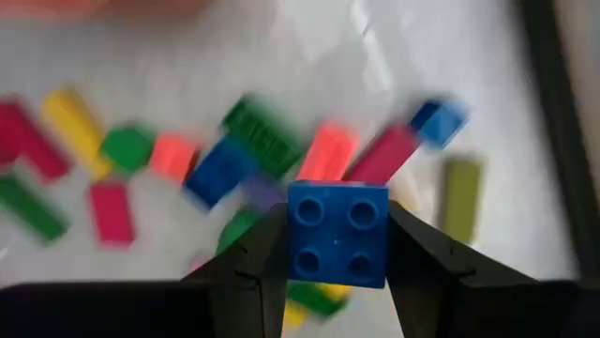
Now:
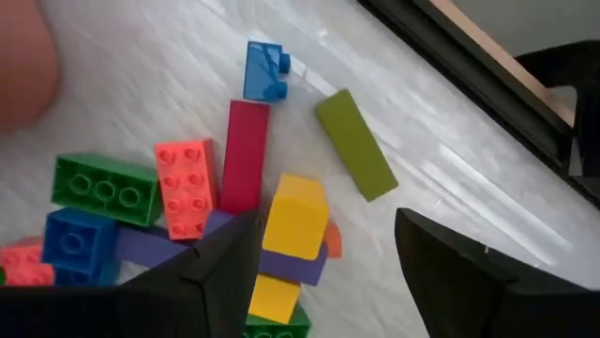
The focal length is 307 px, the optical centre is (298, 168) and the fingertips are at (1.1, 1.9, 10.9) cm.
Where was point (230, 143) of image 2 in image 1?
[375, 152]
